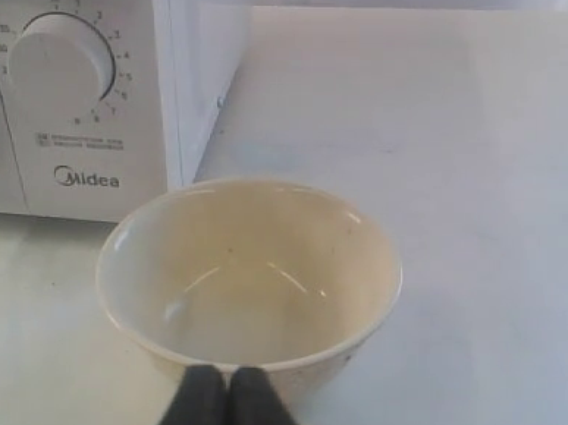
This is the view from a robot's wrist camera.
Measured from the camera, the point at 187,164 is 0.435 m away.
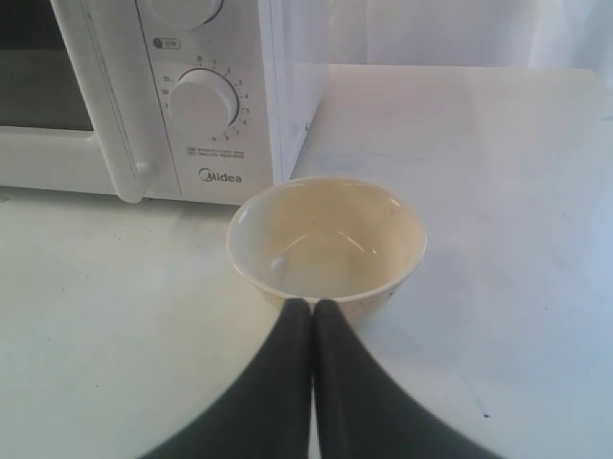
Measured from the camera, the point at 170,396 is 0.289 m away.
